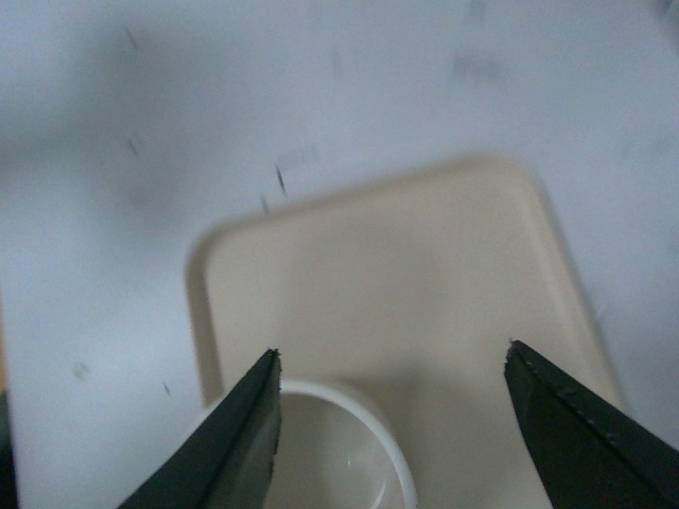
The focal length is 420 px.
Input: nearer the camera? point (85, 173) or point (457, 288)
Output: point (457, 288)
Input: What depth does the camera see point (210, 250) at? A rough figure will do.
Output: 30 centimetres
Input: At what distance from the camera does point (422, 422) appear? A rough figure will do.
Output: 26 centimetres
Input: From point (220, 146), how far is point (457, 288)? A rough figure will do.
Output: 21 centimetres
